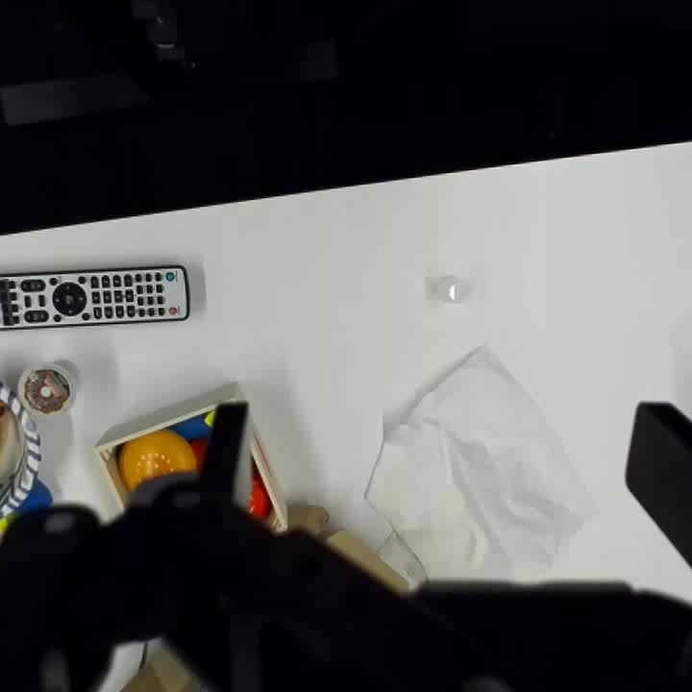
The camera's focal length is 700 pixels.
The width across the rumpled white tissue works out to 18.8 centimeters.
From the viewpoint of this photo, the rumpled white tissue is 70.8 centimeters away.
